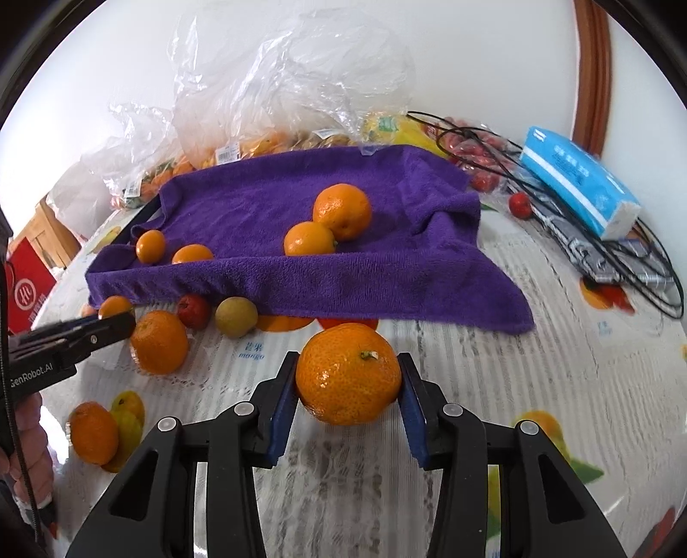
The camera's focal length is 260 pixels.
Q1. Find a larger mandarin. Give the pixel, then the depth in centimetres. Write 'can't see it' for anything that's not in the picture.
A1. <348, 373>, 9 cm

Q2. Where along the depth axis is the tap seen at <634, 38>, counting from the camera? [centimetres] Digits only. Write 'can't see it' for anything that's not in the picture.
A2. can't see it

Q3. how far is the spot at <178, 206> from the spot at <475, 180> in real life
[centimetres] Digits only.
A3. 37

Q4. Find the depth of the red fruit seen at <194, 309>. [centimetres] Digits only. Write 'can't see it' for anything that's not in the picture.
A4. 15

